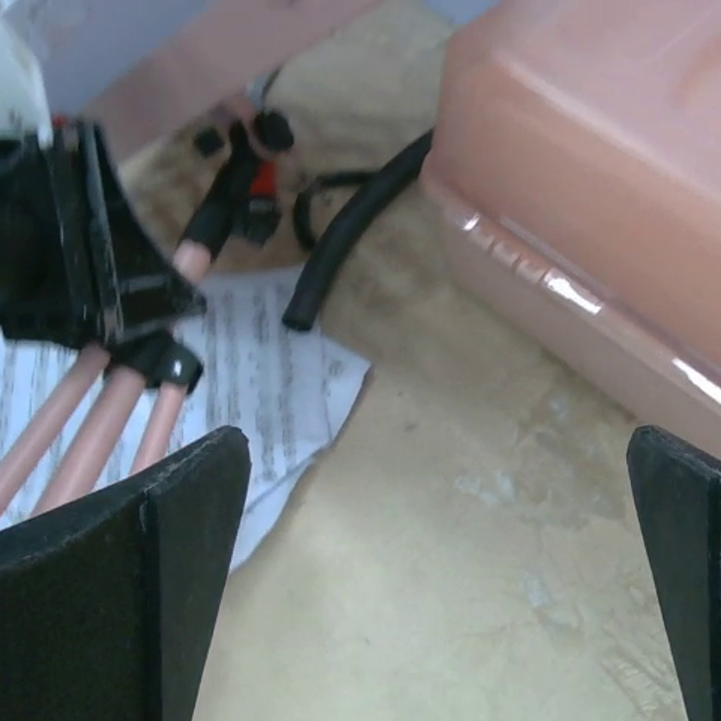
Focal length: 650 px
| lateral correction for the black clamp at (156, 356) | 15 cm left |
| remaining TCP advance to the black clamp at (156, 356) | 14 cm |
